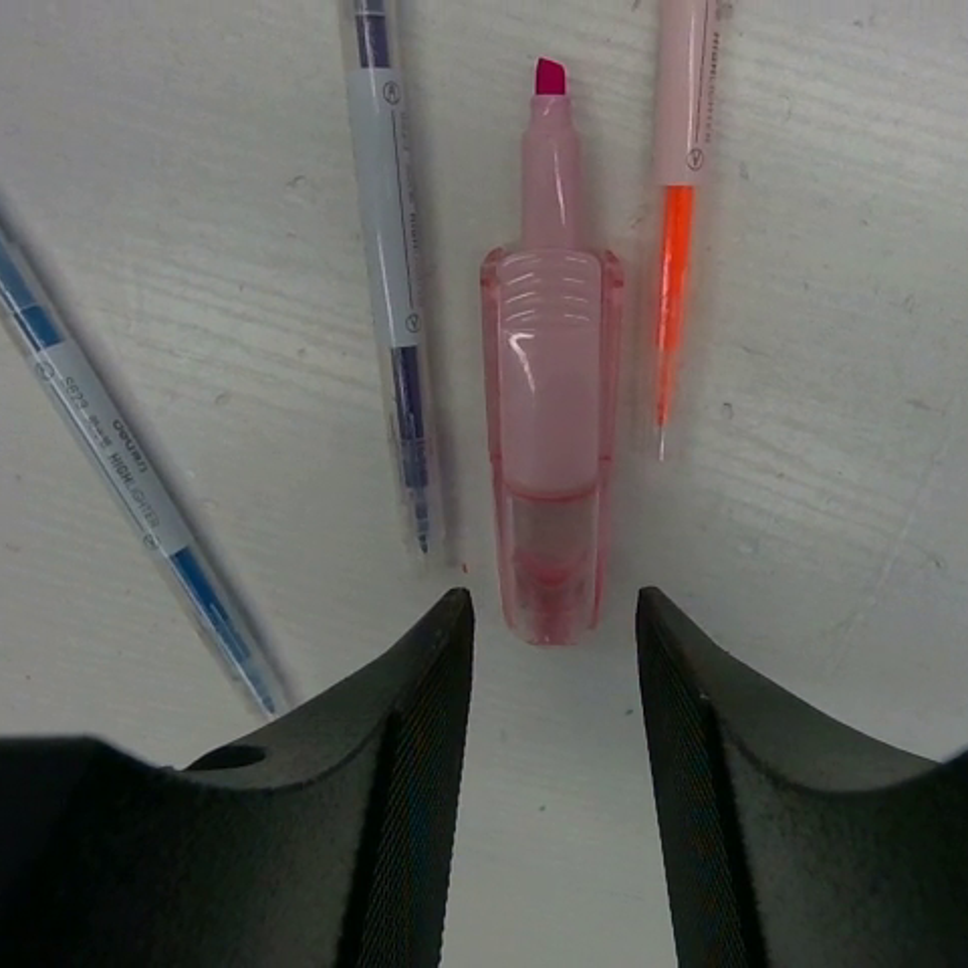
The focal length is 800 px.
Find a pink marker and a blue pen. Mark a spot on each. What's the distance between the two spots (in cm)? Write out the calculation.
Pink marker: at (553, 291), depth ≈ 14.5 cm
Blue pen: at (374, 79), depth ≈ 13.7 cm
Gap across the image ≈ 4.7 cm
Depth gap = 14.5 - 13.7 = 0.8 cm
Distance = √(gap across the image² + depth gap²) = √(4.7² + 0.8²) = 4.8 cm
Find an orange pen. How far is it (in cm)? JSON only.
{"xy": [674, 170], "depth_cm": 13.9}
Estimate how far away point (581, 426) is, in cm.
15.2
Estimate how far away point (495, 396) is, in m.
0.155
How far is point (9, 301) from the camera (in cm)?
15.5
